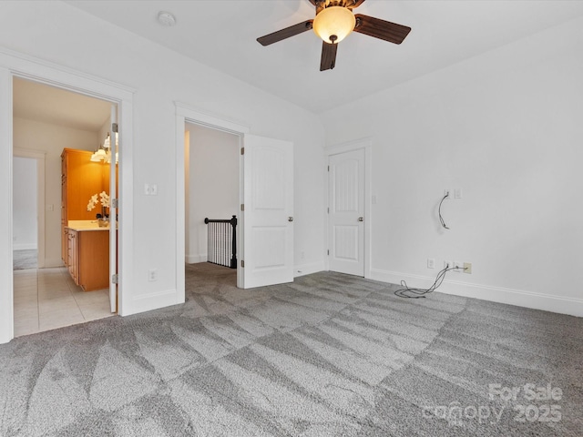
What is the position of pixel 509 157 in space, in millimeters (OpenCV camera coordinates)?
(2342, -650, 2811)

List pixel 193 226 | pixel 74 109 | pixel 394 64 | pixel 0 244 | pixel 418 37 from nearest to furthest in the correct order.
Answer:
pixel 0 244, pixel 418 37, pixel 394 64, pixel 74 109, pixel 193 226

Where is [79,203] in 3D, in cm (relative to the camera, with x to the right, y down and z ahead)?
(-380, -27, 470)

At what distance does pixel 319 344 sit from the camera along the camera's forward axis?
1.90 meters

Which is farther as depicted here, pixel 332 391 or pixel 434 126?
pixel 434 126

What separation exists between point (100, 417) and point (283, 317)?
146cm

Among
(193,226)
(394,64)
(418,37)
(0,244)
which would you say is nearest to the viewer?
(0,244)

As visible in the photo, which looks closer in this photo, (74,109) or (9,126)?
(9,126)

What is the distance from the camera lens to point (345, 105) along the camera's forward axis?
13.4ft

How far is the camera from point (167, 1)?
2.14m

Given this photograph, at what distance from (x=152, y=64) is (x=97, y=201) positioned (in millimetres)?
3164

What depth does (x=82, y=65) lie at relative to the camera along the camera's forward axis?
7.35 ft

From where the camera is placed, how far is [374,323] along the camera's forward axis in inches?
90.0

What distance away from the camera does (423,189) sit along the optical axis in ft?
11.3

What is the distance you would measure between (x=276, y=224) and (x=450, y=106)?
2.63 metres

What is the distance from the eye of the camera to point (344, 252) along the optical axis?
14.1ft

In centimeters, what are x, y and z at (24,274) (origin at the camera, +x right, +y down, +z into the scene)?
(-440, 92, 431)

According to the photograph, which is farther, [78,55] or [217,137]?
[217,137]

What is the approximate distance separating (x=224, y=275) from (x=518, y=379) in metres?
3.63

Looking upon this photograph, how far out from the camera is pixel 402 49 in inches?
107

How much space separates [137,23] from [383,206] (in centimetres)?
348

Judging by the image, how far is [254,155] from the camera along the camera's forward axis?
348 cm

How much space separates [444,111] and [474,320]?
2424 millimetres
